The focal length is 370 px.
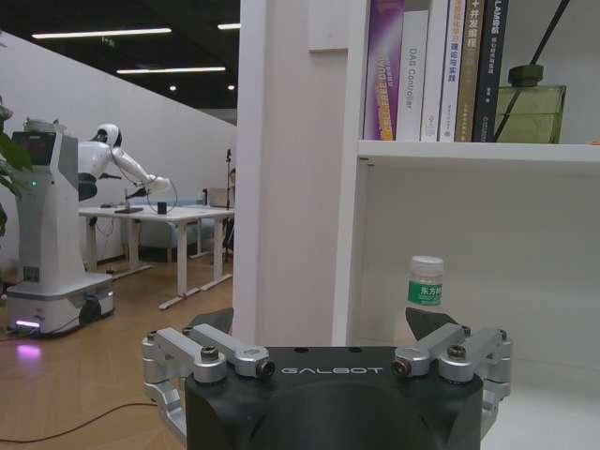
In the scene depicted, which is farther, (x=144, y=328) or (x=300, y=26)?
(x=144, y=328)

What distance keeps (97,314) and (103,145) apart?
1.228 metres

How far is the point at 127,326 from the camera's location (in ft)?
8.488

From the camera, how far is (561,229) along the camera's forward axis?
611mm

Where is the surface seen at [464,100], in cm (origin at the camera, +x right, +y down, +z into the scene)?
(20.4, -16.1, 45.7)

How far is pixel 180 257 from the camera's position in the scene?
3107mm

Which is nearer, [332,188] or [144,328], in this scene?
[332,188]

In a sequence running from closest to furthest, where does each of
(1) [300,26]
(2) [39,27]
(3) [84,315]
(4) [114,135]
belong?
(1) [300,26], (3) [84,315], (4) [114,135], (2) [39,27]

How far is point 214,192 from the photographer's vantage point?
4751mm

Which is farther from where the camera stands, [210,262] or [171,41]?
[171,41]

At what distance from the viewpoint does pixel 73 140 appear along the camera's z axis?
2.348 metres

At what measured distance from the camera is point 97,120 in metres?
4.102

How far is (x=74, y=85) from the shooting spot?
12.587 ft

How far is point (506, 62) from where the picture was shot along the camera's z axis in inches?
23.82

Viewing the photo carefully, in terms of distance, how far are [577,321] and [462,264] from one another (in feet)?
0.677

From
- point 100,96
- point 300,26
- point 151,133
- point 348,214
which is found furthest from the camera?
point 151,133

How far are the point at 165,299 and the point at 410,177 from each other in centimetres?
299.9

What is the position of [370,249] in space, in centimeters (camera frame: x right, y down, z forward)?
(13.1, 3.8, 69.1)

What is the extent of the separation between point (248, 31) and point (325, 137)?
0.252 metres

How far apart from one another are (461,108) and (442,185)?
209 mm

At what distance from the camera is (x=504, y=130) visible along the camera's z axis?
508 millimetres

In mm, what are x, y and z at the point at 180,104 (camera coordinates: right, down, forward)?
(-1790, -1860, 5465)

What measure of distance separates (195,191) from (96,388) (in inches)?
171.22
